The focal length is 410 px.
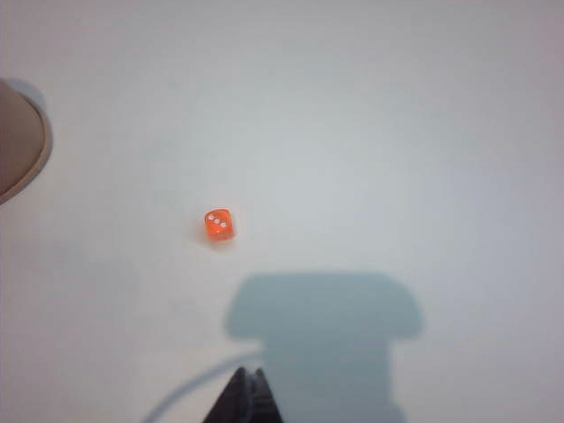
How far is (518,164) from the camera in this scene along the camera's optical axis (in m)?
0.21

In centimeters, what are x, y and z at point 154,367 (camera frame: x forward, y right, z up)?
(17.8, -5.5, -6.8)

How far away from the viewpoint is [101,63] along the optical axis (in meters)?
0.24

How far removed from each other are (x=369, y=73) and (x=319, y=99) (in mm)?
34

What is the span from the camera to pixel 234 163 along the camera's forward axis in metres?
0.21

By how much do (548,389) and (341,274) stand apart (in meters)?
0.10

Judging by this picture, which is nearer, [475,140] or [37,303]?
[37,303]

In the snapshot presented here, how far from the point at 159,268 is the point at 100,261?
0.093 feet

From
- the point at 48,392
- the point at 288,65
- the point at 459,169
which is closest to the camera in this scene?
the point at 48,392

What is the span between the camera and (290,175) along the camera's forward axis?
21.1 centimetres

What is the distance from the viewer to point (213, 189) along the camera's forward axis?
208 mm

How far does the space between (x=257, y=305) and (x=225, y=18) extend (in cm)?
17.3

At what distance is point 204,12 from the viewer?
0.25m

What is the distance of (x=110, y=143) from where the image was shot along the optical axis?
8.58 inches

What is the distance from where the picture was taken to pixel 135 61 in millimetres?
237

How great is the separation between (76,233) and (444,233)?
0.18 meters

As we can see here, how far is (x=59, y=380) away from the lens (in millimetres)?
176

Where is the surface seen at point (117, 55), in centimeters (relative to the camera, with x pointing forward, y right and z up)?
(23.8, -9.5, 9.0)

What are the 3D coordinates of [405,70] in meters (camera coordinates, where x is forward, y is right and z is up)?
(0.234, 0.071, 0.081)

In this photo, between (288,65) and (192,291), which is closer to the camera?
(192,291)

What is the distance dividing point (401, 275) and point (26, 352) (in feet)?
0.56

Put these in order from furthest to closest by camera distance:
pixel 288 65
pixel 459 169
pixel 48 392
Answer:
pixel 288 65, pixel 459 169, pixel 48 392
